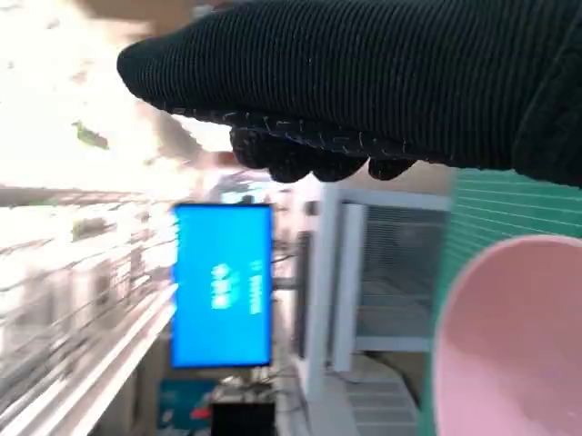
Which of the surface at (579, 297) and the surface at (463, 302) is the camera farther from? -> The surface at (463, 302) lies farther out.
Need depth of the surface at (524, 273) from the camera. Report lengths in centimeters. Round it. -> Approximately 19 cm.
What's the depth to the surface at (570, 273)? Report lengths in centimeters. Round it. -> I'd say 17 cm.
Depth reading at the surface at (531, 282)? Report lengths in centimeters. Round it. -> It's about 19 cm away.
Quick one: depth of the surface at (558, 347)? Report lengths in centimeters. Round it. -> I'd say 19 cm.
